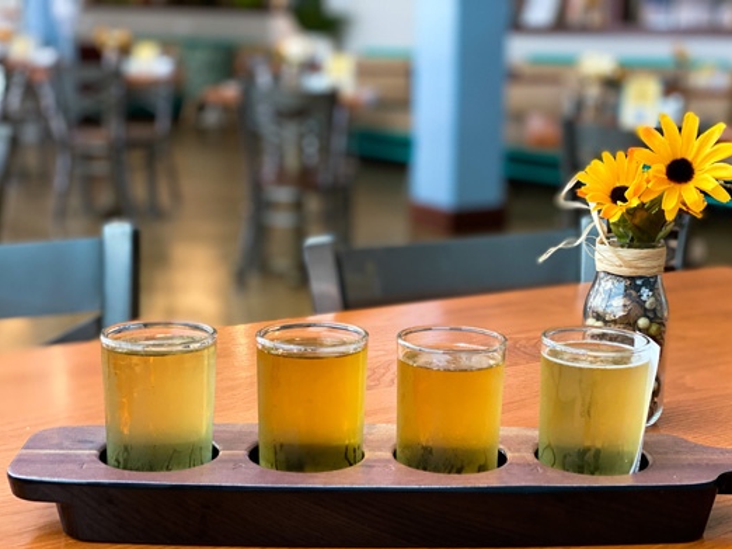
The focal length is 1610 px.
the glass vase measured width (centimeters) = 5.9
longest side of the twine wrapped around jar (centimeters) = 5.1
